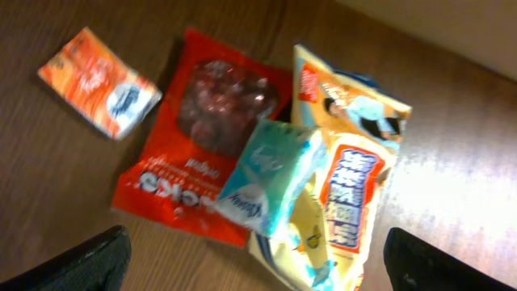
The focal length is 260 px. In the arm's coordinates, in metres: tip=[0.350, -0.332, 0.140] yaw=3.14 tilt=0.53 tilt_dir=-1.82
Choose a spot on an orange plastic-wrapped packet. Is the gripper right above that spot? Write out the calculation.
Orange plastic-wrapped packet: at (101, 87)
Going straight down, the gripper lands at: (239, 206)
Error right in the picture ≈ -0.110 m
Error up in the picture ≈ 0.091 m
Picture right, in the arm's axes = (cos(yaw), sin(yaw)) = (cos(3.14), sin(3.14)) = (-1.000, 0.002)
Picture up, in the arm's axes = (-sin(yaw), cos(yaw)) = (-0.002, -1.000)
Move = error right · picture right + error up · picture up = -0.110 · (-1.000, 0.002) + 0.091 · (-0.002, -1.000) = (0.110, -0.091) m
Target = tip + move = (0.350, -0.332) + (0.110, -0.091) = (0.460, -0.423) m
Distance to move = √(0.110² + (-0.091)²) = 0.143 m
Lined up (within 0.02 m)? 0.143 ≥ 0.02, so no
